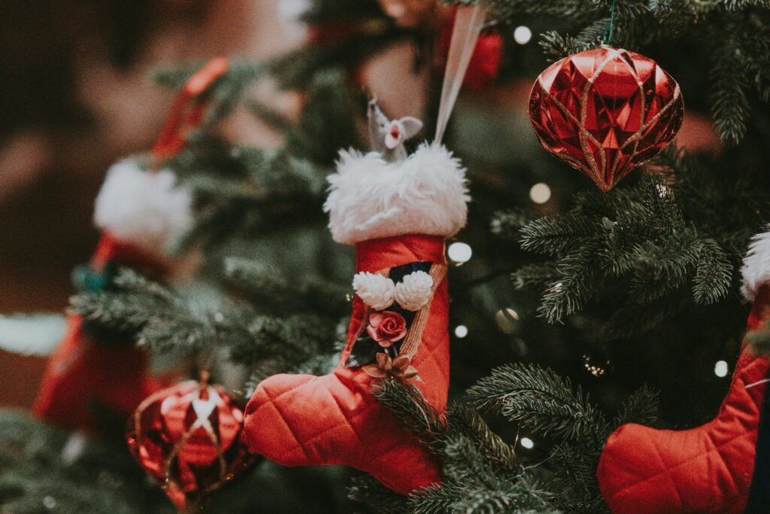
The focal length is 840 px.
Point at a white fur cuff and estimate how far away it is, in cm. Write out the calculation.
Position in the image: (397, 196)
Edge pixels: (325, 203), (467, 188)
Span in pixels = √((467 - 325)² + (203 - 188)²) = 143 px
Physical span ≈ 6.9 cm
Distance from the camera = focal length × physical span / span in pixels = 840 × 6.9 / 143 = 40.5 cm
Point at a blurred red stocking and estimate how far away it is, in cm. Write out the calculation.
Position in the image: (134, 246)
Edge pixels: (70, 427), (218, 58)
Span in pixels = √((218 - 70)² + (427 - 58)²) = 398 px
Physical span ≈ 29.6 cm
Distance from the camera = focal length × physical span / span in pixels = 840 × 29.6 / 398 = 62.5 cm
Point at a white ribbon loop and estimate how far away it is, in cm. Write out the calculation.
Position in the image: (458, 61)
Edge pixels: (437, 142), (474, 5)
Span in pixels = √((474 - 437)² + (142 - 5)²) = 142 px
Physical span ≈ 7.4 cm
Distance from the camera = focal length × physical span / span in pixels = 840 × 7.4 / 142 = 43.8 cm
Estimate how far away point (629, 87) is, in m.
0.36
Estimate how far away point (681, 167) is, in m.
0.41
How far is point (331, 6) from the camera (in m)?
0.58
